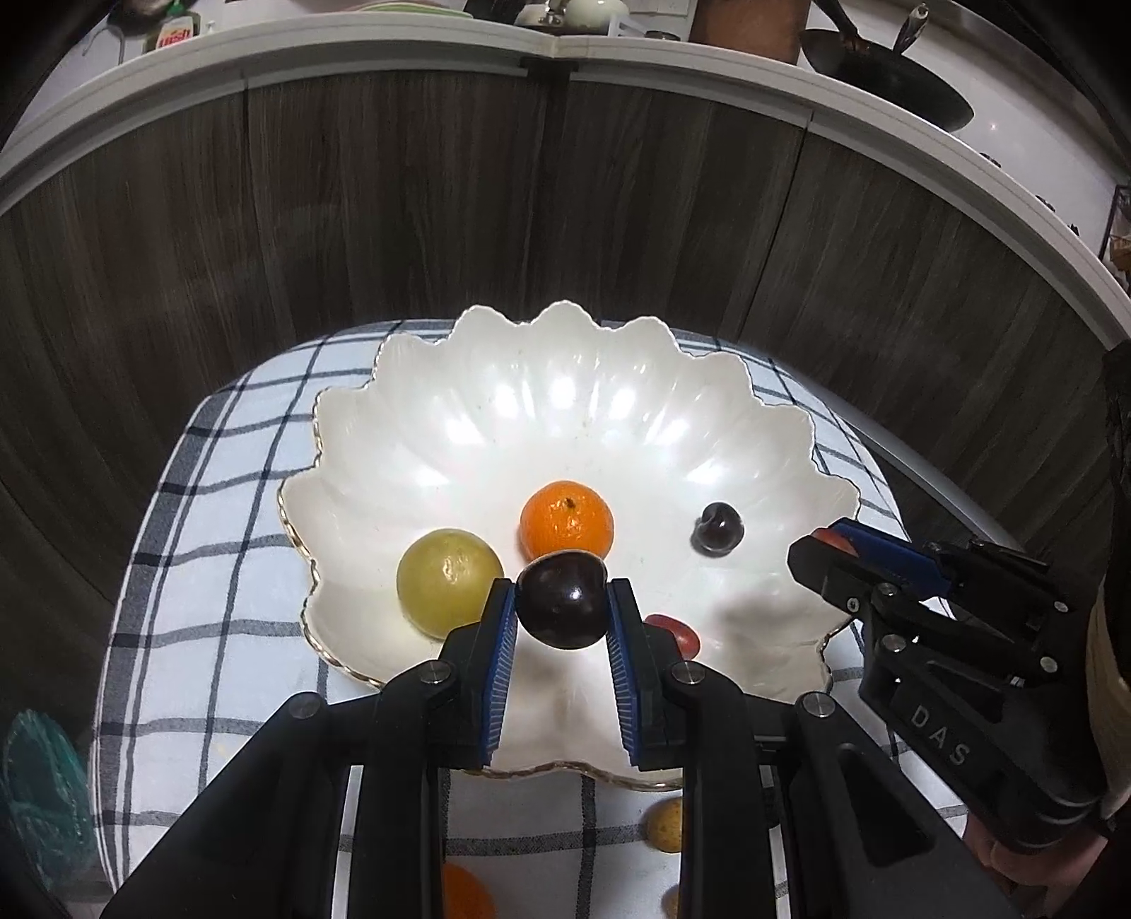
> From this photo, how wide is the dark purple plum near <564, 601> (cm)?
2.5 centimetres
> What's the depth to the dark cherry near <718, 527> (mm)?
226 millimetres
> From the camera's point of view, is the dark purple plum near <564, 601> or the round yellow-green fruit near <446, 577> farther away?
The round yellow-green fruit
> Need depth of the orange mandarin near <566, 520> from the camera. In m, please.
0.200 metres
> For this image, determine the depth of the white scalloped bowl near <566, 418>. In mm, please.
292 millimetres
